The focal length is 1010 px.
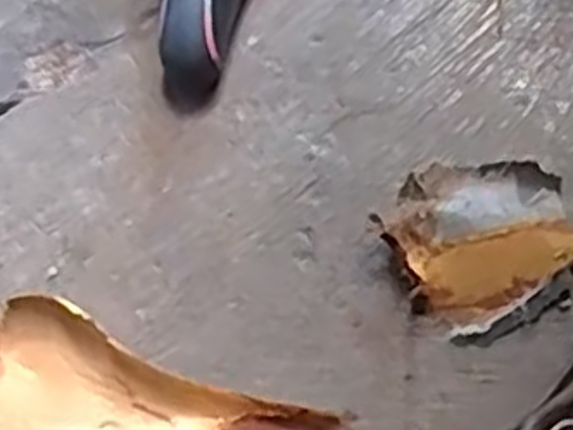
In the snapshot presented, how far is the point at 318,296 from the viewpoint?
622 millimetres

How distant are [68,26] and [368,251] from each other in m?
0.262

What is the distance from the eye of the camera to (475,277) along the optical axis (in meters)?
0.598

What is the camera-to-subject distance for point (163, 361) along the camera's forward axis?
0.622 m

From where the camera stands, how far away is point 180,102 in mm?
684

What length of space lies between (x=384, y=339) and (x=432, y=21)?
0.719 ft

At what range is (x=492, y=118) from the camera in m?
0.642

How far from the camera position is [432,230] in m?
0.608

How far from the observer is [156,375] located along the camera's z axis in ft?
1.990

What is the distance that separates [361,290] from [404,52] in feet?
0.544

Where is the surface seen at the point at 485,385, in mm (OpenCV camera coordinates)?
(116, 101, 583)

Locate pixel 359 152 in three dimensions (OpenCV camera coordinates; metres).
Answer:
(0.047, -0.040, 0.649)

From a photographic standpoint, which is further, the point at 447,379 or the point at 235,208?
the point at 235,208

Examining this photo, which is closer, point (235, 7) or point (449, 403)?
point (449, 403)

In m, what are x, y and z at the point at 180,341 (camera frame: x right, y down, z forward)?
(-0.062, 0.076, 0.626)

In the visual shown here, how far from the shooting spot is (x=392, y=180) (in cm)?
63.4

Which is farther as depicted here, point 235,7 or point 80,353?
point 235,7

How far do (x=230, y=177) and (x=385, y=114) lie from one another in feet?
0.350

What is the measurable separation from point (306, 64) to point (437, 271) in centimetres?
17.3

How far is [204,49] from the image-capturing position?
26.30 inches

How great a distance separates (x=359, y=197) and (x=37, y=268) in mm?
202
